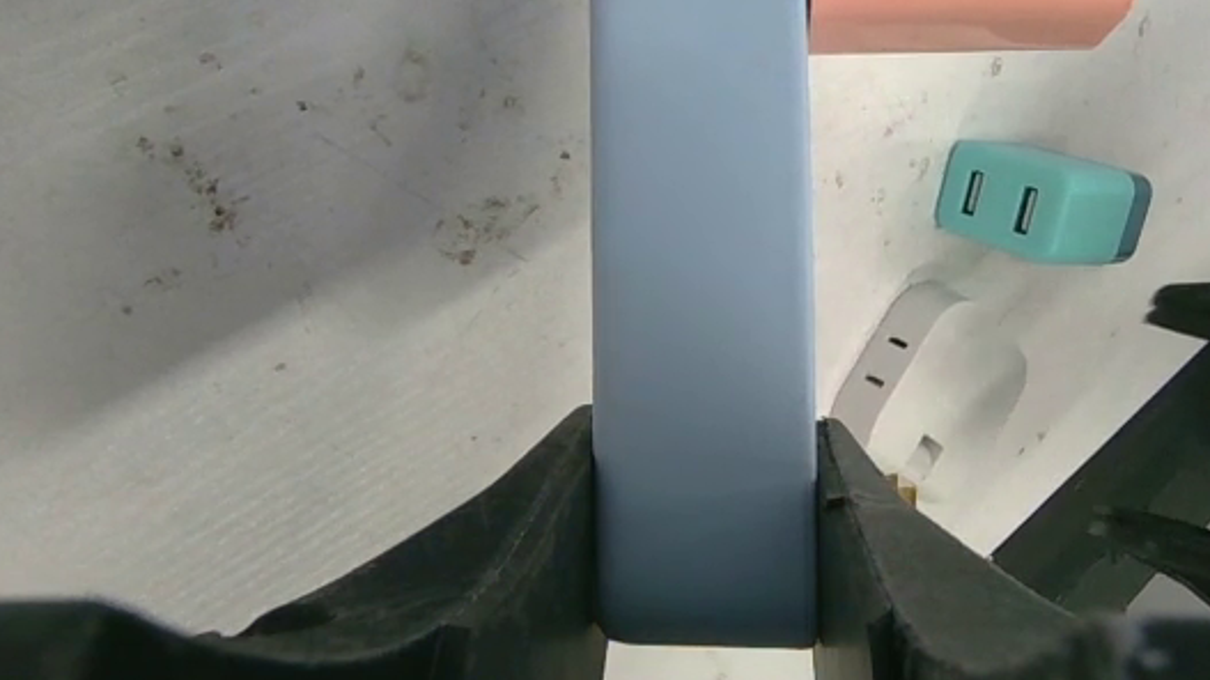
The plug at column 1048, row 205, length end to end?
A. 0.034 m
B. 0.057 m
B
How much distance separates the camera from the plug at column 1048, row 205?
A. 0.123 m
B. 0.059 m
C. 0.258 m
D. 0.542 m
C
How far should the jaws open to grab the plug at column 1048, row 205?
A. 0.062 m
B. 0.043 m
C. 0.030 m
C
